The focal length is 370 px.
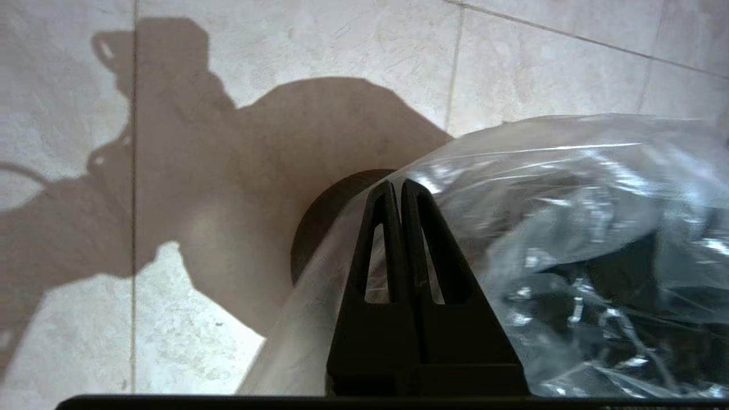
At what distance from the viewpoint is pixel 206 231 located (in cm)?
35.6

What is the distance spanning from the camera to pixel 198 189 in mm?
347

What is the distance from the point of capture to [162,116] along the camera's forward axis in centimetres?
32.6

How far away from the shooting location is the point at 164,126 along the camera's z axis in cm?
32.8

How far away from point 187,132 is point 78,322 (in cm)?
19.8

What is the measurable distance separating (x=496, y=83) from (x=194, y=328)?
1.379ft

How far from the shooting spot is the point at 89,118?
1.013ft

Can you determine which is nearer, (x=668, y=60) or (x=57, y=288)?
(x=57, y=288)

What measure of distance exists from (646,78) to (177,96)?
586 millimetres

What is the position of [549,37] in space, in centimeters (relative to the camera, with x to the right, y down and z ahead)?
(22.4, -20.7, 44.0)

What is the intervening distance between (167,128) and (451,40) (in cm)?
29.9

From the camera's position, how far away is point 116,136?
1.042 ft

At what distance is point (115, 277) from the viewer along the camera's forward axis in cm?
33.7

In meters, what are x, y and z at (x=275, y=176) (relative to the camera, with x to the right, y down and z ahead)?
(-0.086, -0.034, 0.368)

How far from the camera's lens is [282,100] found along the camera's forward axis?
0.36 metres

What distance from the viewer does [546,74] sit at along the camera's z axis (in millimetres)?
447

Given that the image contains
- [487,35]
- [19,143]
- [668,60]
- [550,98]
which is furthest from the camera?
[668,60]

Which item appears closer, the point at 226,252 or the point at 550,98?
the point at 226,252

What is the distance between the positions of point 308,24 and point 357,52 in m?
0.05

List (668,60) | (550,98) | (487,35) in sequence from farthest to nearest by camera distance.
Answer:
(668,60) → (550,98) → (487,35)

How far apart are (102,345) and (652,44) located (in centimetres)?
74.1

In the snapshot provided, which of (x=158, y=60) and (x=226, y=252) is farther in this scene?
(x=226, y=252)

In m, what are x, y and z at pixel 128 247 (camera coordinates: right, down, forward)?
(-0.213, 0.034, 0.336)
